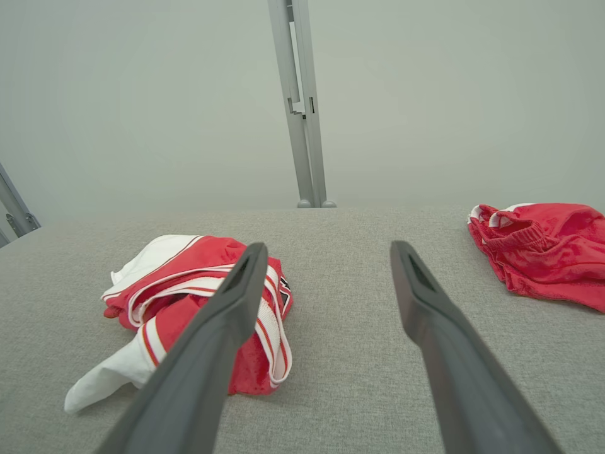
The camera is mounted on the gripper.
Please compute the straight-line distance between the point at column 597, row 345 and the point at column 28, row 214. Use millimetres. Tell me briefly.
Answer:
1485 mm
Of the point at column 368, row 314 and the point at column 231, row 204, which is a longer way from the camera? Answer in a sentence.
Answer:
The point at column 231, row 204 is more distant.
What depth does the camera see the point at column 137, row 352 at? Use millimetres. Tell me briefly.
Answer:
231 mm from the camera.
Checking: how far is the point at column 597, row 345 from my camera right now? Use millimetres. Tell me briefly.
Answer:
237 mm from the camera.
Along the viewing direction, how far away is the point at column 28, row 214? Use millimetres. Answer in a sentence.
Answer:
The depth is 1109 mm.
